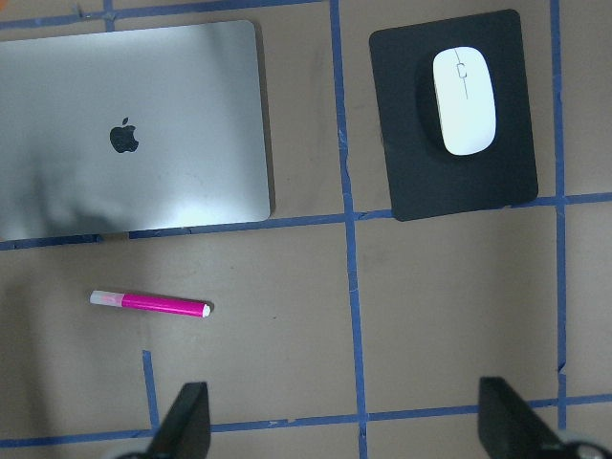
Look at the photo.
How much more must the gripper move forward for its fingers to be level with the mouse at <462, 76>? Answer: 31.9cm or so.
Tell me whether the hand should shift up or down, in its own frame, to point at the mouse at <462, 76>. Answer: Move up.
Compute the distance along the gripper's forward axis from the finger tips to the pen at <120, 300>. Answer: Roughly 34.3cm ahead of the tips.
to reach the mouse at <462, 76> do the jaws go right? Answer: Yep
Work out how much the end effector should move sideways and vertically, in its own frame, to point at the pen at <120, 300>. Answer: You'd move 22.8cm to the left and 5.5cm down.
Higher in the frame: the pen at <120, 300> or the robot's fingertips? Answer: The pen at <120, 300> is higher in the frame.
